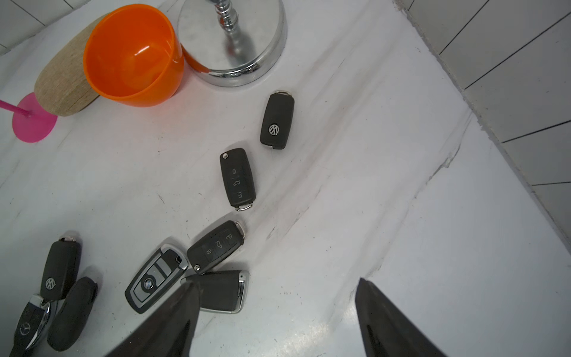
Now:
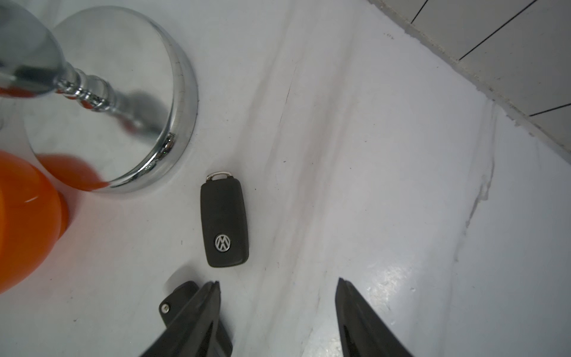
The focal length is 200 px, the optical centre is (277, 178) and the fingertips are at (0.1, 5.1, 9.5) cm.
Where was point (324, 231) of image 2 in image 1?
[336, 152]
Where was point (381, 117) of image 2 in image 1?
[396, 97]
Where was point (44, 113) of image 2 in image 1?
[193, 18]
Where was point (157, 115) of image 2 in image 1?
[249, 51]
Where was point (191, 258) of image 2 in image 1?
[247, 138]
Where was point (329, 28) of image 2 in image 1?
[381, 33]
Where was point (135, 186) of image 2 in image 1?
[225, 83]
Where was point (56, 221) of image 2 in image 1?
[176, 85]
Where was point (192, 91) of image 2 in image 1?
[282, 40]
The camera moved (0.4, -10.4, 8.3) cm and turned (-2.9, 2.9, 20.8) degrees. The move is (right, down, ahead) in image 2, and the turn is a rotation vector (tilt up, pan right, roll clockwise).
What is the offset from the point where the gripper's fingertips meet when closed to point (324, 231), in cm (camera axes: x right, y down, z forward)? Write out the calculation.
Same point in image 1: (336, 152)
Lens distortion: small
Corrected for the turn = (336, 152) rotated by (2.9, -2.9, -20.8) degrees = (311, 125)
Disparity in y = 125 − 231 = -106 px
Pixels from centre = 125 − 178 = -53 px
Depth = (focal length × move down − pixels from centre × move ahead) ÷ disparity = (200 × (-10.4) − (-53) × 8.3) ÷ (-106) = (-2080 − (-439.9)) ÷ (-106) = -1640.1 ÷ (-106) = 15.5 cm
Right of the camera ≈ 3.6 cm
Down from the camera ≈ 3.8 cm
From the fingertips = (right, down, depth) − fingertips = (3.6, 3.8, 15.5) − (0.1, 5.1, 9.5) = (3.5, -1.3, 6.0) cm
Would the fingertips close on that exact spot? no
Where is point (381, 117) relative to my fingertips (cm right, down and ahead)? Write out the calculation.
Same point in image 1: (396, 97)
Lens distortion: small
Corrected for the turn = (396, 97) rotated by (2.9, -2.9, -20.8) degrees = (348, 52)
Disparity in y = 52 − 117 = -65 px
Pixels from centre = 52 − 178 = -126 px
Depth = (focal length × move down − pixels from centre × move ahead) ÷ disparity = (200 × (-10.4) − (-126) × 8.3) ÷ (-65) = (-2080 − (-1045.8)) ÷ (-65) = -1034.2 ÷ (-65) = 15.9 cm
Right of the camera ≈ 8.3 cm
Down from the camera ≈ -4.5 cm
From the fingertips = (right, down, depth) − fingertips = (8.3, -4.5, 15.9) − (0.1, 5.1, 9.5) = (8.2, -9.6, 6.4) cm
Would the fingertips close on that exact spot? no
